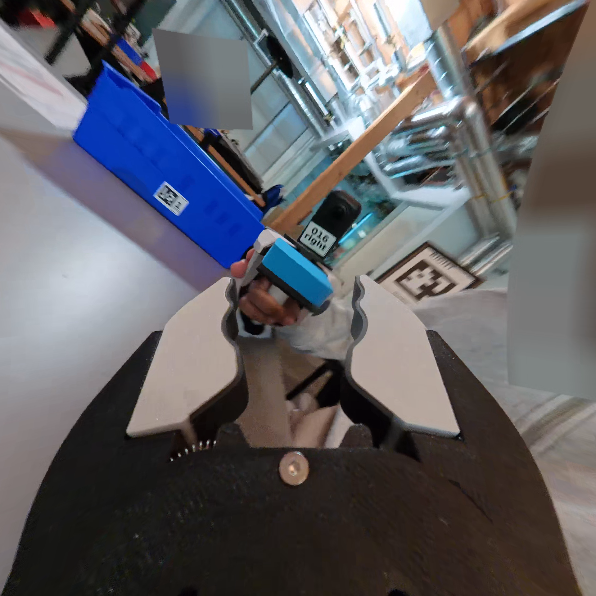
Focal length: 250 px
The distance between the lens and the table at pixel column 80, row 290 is 18 centimeters.
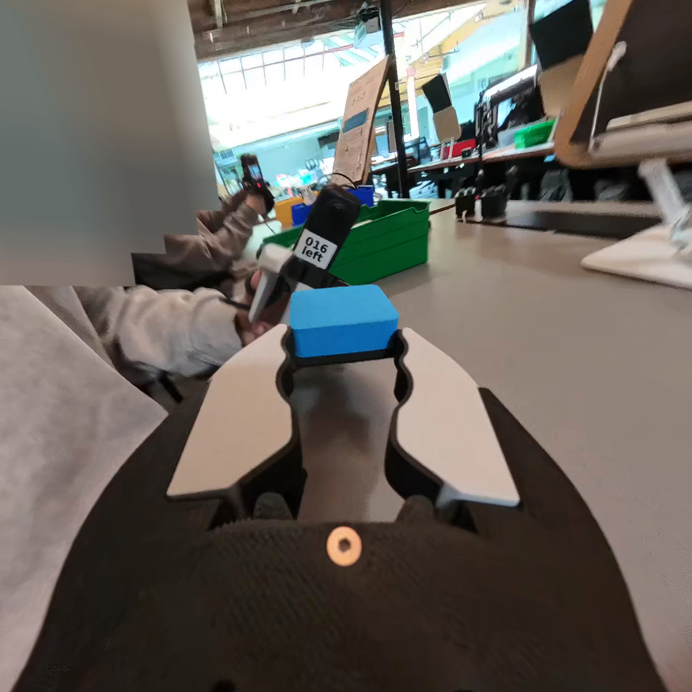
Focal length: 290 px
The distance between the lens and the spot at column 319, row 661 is 4 centimeters.
